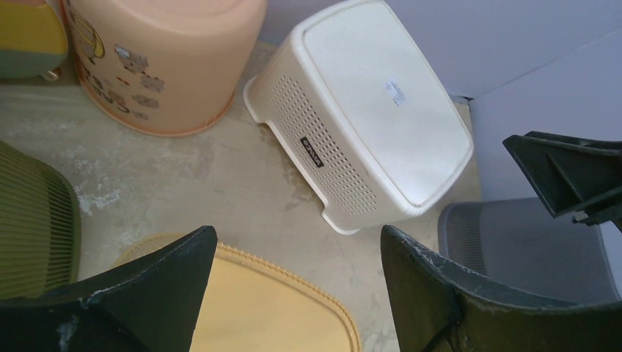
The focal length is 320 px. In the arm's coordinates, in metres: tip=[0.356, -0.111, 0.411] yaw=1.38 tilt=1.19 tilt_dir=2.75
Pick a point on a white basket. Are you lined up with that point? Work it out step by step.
White basket: pixel (346, 94)
Spot straight below the gripper: (242, 246)
Gap right in the picture ~ 0.160 m
Gap up in the picture ~ 0.227 m
Picture right, in the arm's axes = (cos(yaw), sin(yaw)) = (cos(1.38), sin(1.38)) = (0.190, 0.982)
Picture up, in the arm's axes = (-sin(yaw), cos(yaw)) = (-0.982, 0.190)
Move = gap right * picture right + gap up * picture up = 0.160 * (0.190, 0.982) + 0.227 * (-0.982, 0.190) = (-0.193, 0.200) m
New position = tip + move = (0.356, -0.111) + (-0.193, 0.200) = (0.163, 0.089) m
Length of the move = sqrt((-0.193)**2 + 0.200**2) = 0.278 m
Lined up (within 0.02 m)? 0.278 >= 0.02, so no
